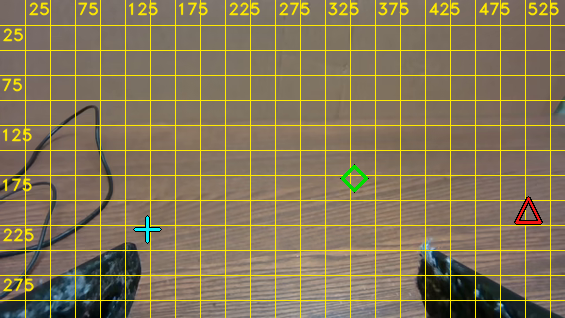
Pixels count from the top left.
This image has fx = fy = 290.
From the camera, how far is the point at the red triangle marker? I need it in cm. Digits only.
41
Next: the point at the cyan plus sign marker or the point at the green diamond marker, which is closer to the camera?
point at the cyan plus sign marker
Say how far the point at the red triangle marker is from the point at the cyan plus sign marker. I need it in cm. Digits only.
52
